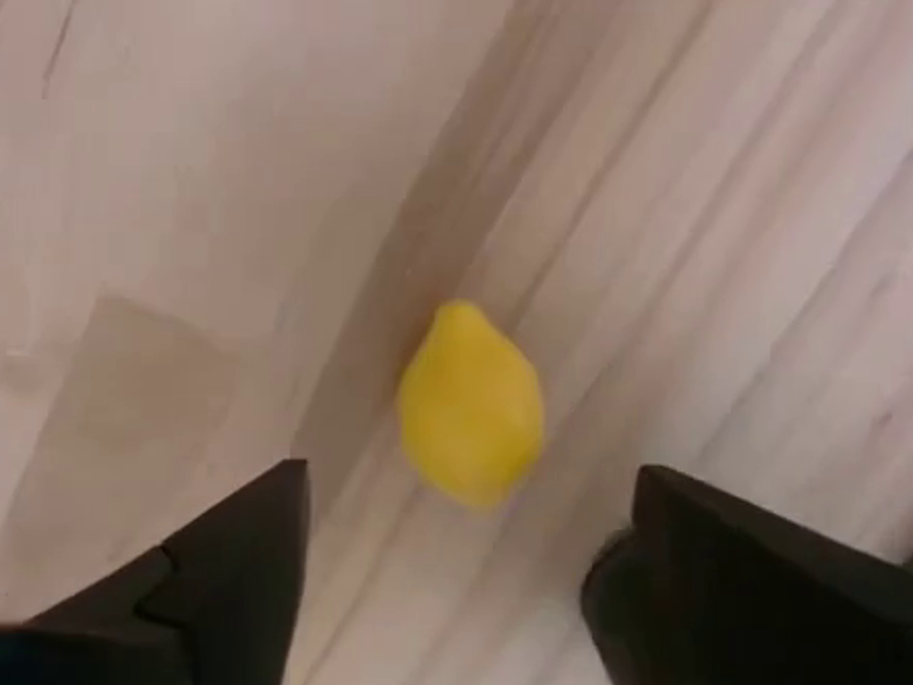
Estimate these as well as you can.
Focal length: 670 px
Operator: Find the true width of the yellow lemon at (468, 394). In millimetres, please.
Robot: ~46 mm
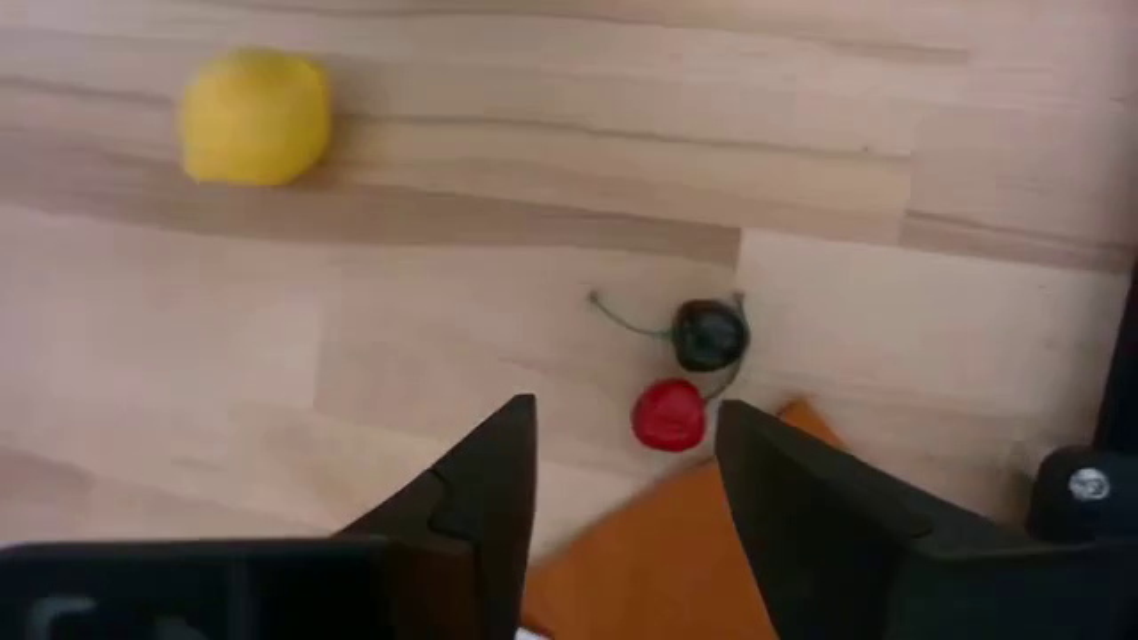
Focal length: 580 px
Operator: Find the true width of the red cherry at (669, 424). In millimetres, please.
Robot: ~23 mm
